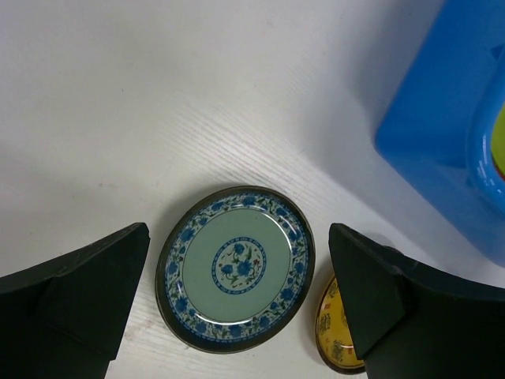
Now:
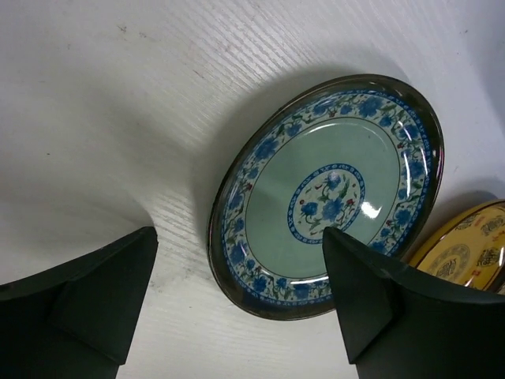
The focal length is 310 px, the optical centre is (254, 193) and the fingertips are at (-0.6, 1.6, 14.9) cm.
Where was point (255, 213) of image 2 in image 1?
[189, 275]
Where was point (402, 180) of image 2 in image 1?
[290, 242]
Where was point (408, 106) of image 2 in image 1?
[272, 198]
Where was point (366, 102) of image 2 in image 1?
[245, 199]
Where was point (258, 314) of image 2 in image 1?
[203, 349]
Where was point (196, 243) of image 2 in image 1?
[152, 301]
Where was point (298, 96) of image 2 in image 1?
[201, 201]
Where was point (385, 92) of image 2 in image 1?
[257, 193]
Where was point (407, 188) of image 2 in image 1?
[295, 247]
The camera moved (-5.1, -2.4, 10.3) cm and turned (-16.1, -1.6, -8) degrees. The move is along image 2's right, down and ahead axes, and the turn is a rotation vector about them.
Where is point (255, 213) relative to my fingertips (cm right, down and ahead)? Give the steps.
Match in image 1: (189, 275)
Lens distortion: small
Corrected for the turn = (189, 275) rotated by (16.1, 1.6, 8) degrees = (195, 177)
Shift in x = 195 − 255 = -60 px
Pixels from centre = 195 − 254 = -59 px
Depth = (focal length × move right − pixels from centre × move ahead) / shift = (310 × (-5.1) − (-59) × 10.3) / (-60) = (-1581 − (-607.7)) / (-60) = -973.3 / (-60) = 16.2 cm
Right of the camera = (x − centre x) × depth / focal length = (255 − 254) × 16.2 / 310 = 0.1 cm
Down from the camera = (y − centre y) × depth / focal length = (213 − 193) × 16.2 / 310 = 1.0 cm
Offset = (right, down, depth) − fingertips = (0.1, 1.0, 16.2) − (-0.6, 1.6, 14.9) = (0.7, -0.6, 1.3) cm
Between the fingers? maybe
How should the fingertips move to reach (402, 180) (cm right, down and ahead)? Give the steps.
Match in image 1: (290, 242)
Lens distortion: small
Corrected for the turn = (290, 242) rotated by (16.1, 1.6, 8) degrees = (297, 160)
Shift in x = 297 − 402 = -105 px
Pixels from centre = 297 − 254 = 43 px
Depth = (focal length × move right − pixels from centre × move ahead) / shift = (310 × (-5.1) − 43 × 10.3) / (-105) = (-1581 − 442.9) / (-105) = -2023.9 / (-105) = 19.3 cm
Right of the camera = (x − centre x) × depth / focal length = (402 − 254) × 19.3 / 310 = 9.2 cm
Down from the camera = (y − centre y) × depth / focal length = (180 − 193) × 19.3 / 310 = -0.8 cm
Offset = (right, down, depth) − fingertips = (9.2, -0.8, 19.3) − (-0.6, 1.6, 14.9) = (9.8, -2.4, 4.4) cm
Between the fingers? no
